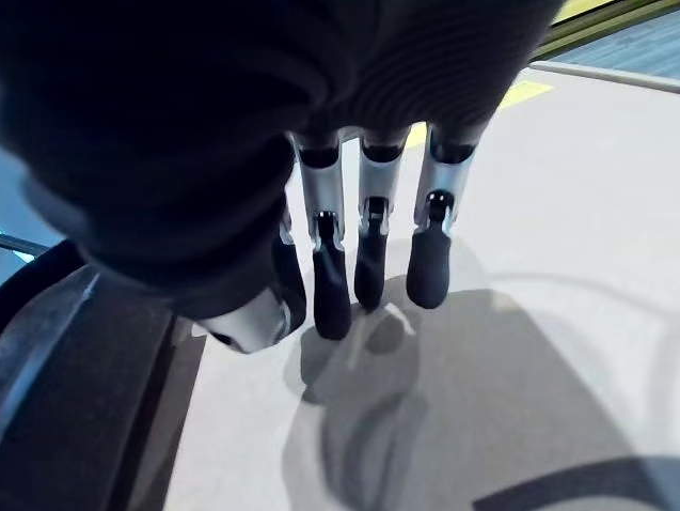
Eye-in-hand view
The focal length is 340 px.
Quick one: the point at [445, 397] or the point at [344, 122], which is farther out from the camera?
point at [445, 397]
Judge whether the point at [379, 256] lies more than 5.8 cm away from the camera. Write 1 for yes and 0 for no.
1
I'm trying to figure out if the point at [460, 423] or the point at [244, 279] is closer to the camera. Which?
point at [244, 279]
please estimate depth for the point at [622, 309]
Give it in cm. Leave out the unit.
11.0
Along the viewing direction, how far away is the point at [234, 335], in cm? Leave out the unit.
8.8
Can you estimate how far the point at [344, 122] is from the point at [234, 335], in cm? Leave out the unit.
6.2
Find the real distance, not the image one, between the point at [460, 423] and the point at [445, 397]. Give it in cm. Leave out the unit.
0.9
